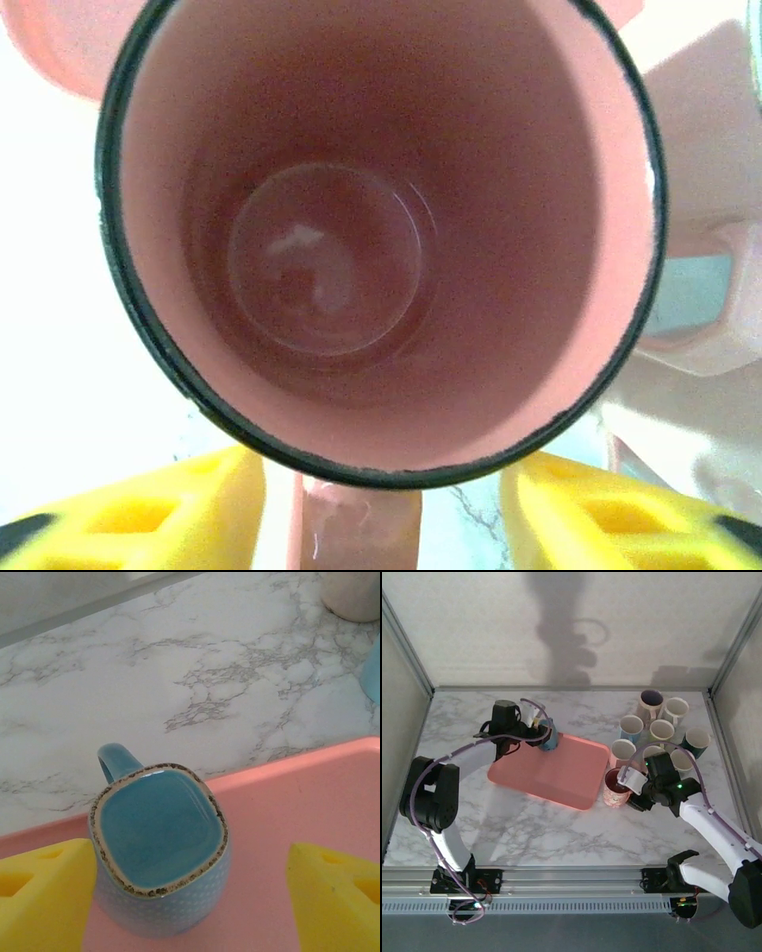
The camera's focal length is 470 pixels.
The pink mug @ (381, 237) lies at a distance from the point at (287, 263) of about 36 millimeters.
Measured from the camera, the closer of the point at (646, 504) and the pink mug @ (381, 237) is the point at (646, 504).
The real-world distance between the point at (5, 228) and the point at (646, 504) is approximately 194 millimeters.
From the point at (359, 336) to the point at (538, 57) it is 113 millimeters.
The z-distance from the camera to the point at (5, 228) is 156 millimeters.
